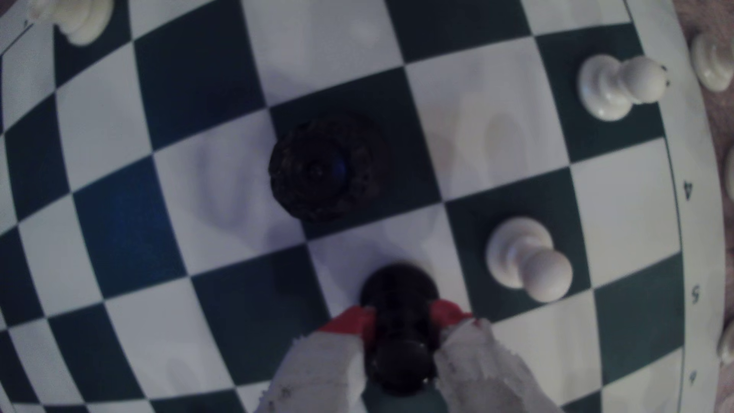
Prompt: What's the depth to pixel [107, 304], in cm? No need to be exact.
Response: It's 12 centimetres away.

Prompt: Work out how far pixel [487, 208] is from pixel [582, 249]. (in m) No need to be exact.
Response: It comes to 0.03 metres.

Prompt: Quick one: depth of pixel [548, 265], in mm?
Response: Somewhere near 96 millimetres.

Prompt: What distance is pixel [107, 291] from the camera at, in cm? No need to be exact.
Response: Looks like 12 centimetres.

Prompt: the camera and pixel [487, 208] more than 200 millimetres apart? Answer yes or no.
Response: no

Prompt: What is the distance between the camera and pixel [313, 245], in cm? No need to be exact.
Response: Approximately 12 centimetres.

